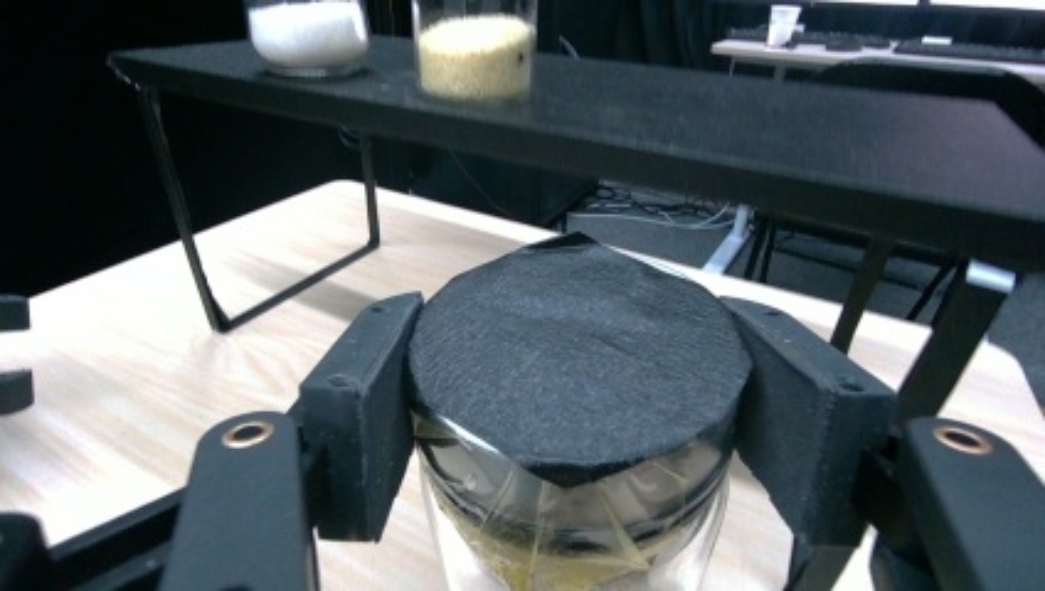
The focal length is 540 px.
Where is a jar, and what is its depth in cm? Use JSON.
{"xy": [309, 33], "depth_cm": 27.8}
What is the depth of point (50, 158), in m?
1.028
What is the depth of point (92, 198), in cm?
111.1
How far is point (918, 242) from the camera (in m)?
0.171
